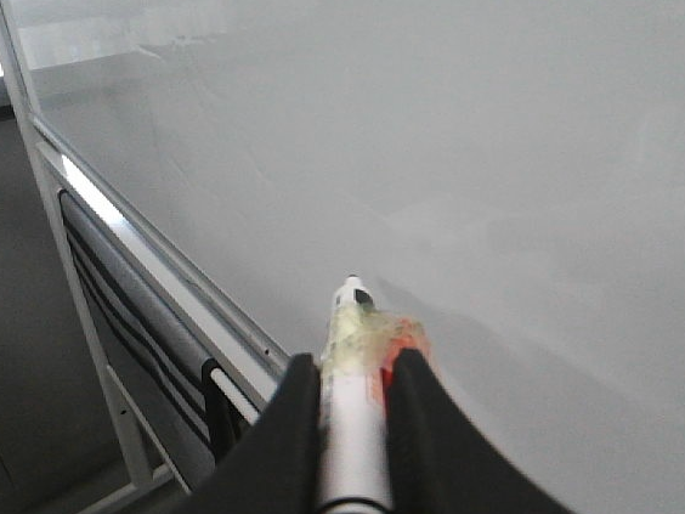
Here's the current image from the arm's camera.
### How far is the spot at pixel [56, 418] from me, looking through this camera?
1.101 metres.

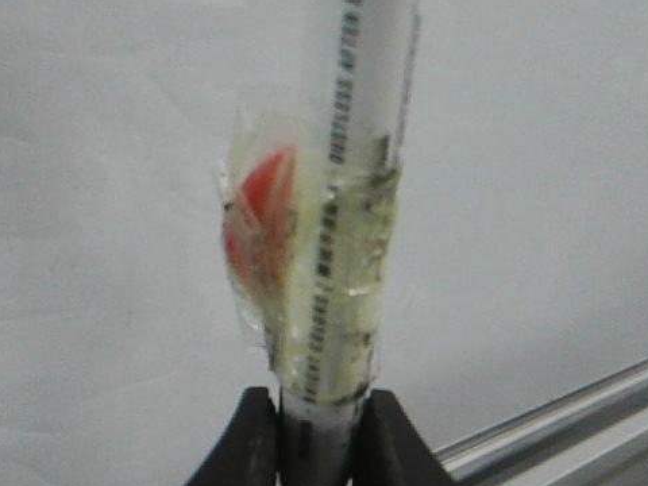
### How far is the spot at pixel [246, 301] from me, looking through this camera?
0.110 metres.

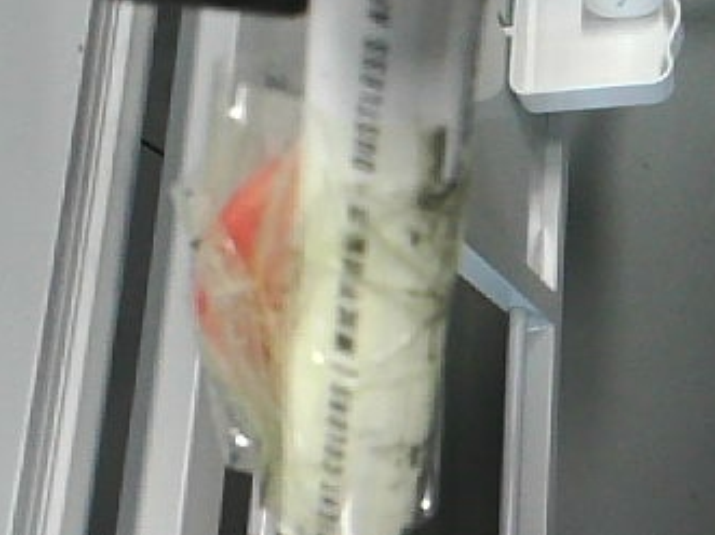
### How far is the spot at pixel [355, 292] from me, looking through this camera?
0.093 metres.

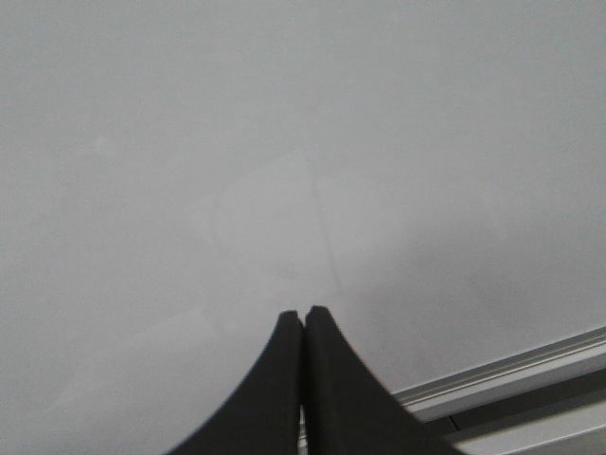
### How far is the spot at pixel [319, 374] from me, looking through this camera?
0.083 metres.

